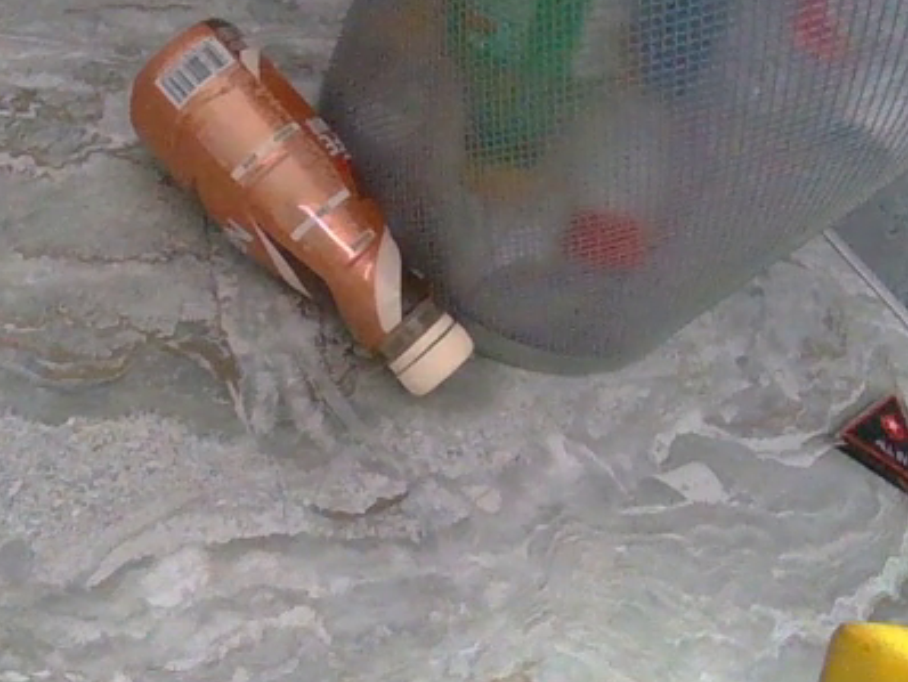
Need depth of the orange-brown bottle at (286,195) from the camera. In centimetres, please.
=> 33.2
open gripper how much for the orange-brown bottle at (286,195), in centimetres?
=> 5.0
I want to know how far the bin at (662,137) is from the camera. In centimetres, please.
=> 28.8
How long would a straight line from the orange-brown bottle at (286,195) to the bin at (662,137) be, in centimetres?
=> 13.4
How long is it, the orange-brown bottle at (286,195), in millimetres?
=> 164
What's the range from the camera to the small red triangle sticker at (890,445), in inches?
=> 17.8
